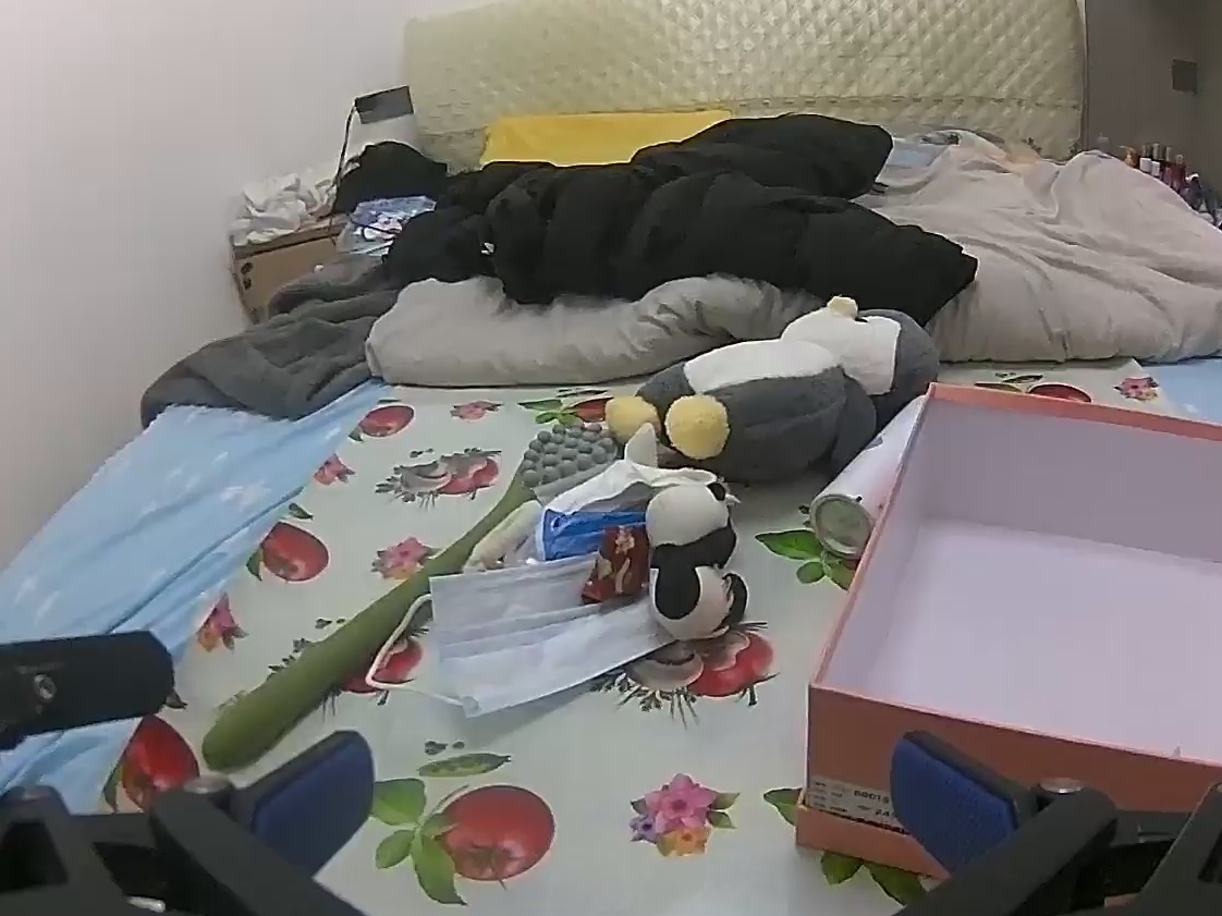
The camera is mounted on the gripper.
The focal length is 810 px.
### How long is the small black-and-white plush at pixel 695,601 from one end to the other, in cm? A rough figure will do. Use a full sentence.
Measured end to end, the small black-and-white plush at pixel 695,601 is approximately 10 centimetres.

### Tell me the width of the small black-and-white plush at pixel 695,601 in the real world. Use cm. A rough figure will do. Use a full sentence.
From the image, the width of the small black-and-white plush at pixel 695,601 is estimated at 6 centimetres.

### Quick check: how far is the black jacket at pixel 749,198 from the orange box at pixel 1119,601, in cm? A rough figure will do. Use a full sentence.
Going straight from the black jacket at pixel 749,198 to the orange box at pixel 1119,601 covers 58 centimetres.

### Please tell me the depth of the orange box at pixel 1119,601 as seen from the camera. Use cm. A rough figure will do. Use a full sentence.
Relative to the camera, the orange box at pixel 1119,601 sits at a depth of 51 centimetres.

